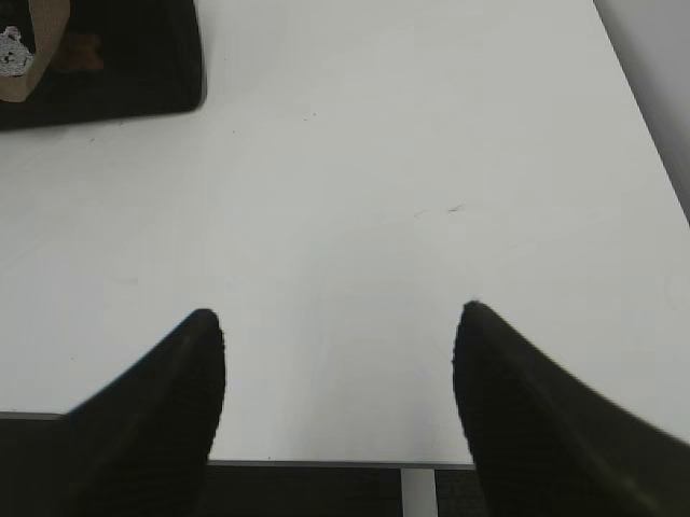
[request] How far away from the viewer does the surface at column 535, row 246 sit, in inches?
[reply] 15.1
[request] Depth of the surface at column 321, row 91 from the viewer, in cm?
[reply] 45.8
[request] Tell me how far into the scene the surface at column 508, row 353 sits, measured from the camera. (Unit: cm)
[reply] 9.5
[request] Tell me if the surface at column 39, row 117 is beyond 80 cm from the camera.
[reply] no
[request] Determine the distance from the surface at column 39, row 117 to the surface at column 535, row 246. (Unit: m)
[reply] 0.396
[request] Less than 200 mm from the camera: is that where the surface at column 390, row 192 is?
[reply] no
